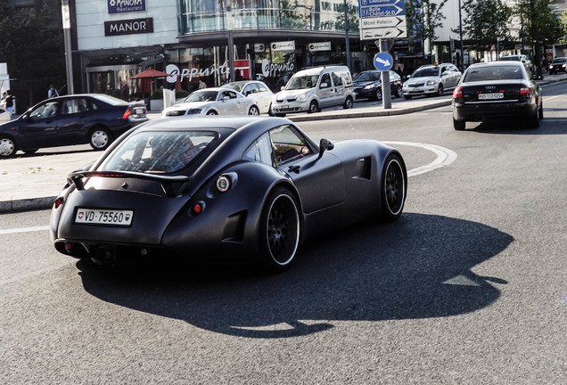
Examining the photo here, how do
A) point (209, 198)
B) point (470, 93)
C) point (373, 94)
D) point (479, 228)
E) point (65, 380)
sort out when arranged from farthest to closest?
1. point (373, 94)
2. point (470, 93)
3. point (479, 228)
4. point (209, 198)
5. point (65, 380)

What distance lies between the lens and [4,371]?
4160 millimetres

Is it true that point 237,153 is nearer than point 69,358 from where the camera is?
No

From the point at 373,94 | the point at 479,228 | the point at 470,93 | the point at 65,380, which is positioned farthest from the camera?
the point at 373,94

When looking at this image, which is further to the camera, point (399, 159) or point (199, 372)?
point (399, 159)

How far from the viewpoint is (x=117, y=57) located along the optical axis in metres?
58.1

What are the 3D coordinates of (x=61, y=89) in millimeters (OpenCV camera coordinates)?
(-15726, -7309, 58312)

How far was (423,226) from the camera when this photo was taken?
25.3 feet

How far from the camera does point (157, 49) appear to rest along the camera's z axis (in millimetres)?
56562

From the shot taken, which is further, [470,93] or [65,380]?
[470,93]

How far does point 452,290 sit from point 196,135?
2.28 meters

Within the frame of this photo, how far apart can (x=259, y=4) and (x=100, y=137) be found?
113ft

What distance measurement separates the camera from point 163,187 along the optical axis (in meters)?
5.68

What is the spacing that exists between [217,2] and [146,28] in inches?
261

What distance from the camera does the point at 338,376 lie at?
3.91 metres

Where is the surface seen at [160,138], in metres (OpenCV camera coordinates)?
(-0.95, -0.42, 6.38)

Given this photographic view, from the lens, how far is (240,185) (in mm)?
5832

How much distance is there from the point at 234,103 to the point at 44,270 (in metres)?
22.9

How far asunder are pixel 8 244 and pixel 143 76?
43521 mm

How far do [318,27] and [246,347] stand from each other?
5601cm

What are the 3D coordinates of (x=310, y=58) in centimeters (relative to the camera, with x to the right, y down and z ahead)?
(209, -1029, 6303)

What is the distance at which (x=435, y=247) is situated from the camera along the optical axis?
6.81 m

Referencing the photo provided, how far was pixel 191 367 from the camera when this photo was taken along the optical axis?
412 cm
